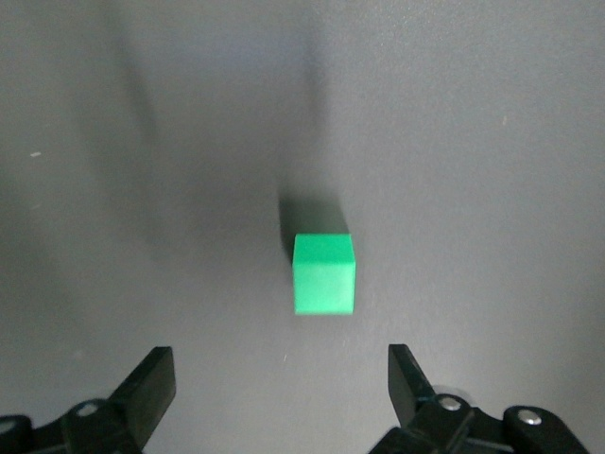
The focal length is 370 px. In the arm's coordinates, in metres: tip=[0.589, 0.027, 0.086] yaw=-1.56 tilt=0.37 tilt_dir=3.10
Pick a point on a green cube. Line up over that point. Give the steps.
Green cube: pixel (323, 273)
Where the gripper would land: (291, 265)
Gap right in the picture ≈ 0.021 m
Gap up in the picture ≈ 0.015 m, ignoring height (the point only appears below the landing spot because of the viewpoint)
Picture right, in the arm's axes = (cos(yaw), sin(yaw)) = (cos(-1.56), sin(-1.56)) = (0.011, -1.000)
Picture up, in the arm's axes = (-sin(yaw), cos(yaw)) = (1.000, 0.011)
Move = gap right · picture right + gap up · picture up = 0.021 · (0.011, -1.000) + 0.015 · (1.000, 0.011) = (0.015, -0.021) m
Target = tip + move = (0.589, 0.027) + (0.015, -0.021) = (0.604, 0.006) m
Length of the move = √(0.015² + (-0.021)²) = 0.026 m
Lined up already (within 0.02 m)? 0.026 ≥ 0.02, so no
